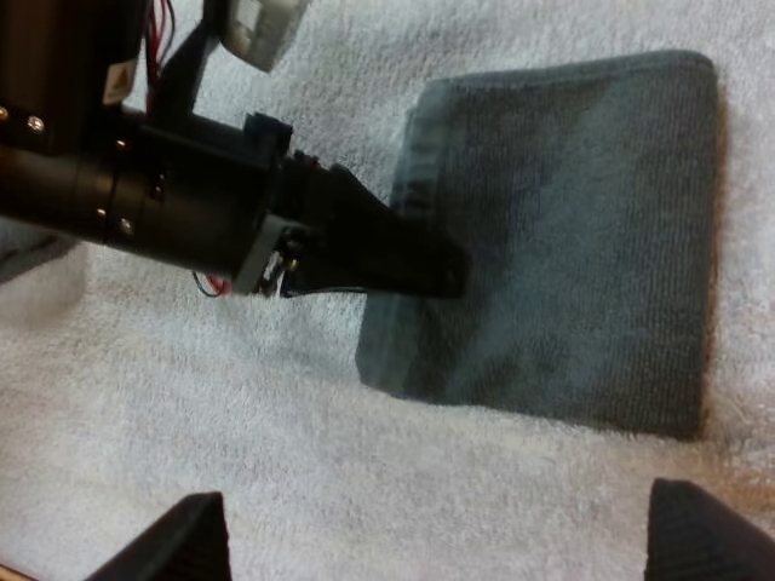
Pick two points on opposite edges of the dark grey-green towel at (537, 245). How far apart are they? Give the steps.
Real size: about 15.6 cm
Opposite edges: (526, 413), (550, 69)
Size in the image = sqrt((550 - 526)^2 + (413 - 69)^2) = 345 px
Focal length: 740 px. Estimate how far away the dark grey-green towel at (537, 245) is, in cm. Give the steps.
Distance from the camera = focal length * real size / size in the image = 740 * 15.6 / 345 = 33.5 cm
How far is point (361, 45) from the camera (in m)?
0.39
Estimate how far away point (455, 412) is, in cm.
34.1
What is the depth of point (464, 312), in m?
0.34
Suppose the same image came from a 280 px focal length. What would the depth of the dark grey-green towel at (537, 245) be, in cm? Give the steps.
Distance from the camera = focal length * real size / size in the image = 280 * 15.6 / 345 = 12.7 cm
